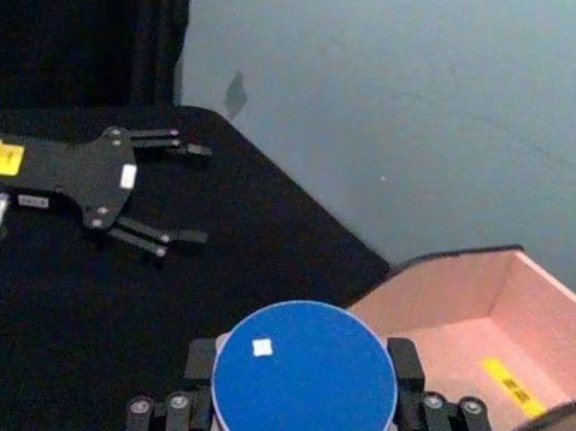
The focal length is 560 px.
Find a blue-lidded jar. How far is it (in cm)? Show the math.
Pixel: (305, 383)
Opposite edges: (212, 387), (396, 387)
Size in the image = 396 - 212 = 184 px
Actual size ≈ 4.5 cm
Distance = focal length × actual size / size in the image = 560 × 4.5 / 184 = 13.7 cm
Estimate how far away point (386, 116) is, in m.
0.561
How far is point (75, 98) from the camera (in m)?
0.965
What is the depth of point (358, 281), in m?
0.542
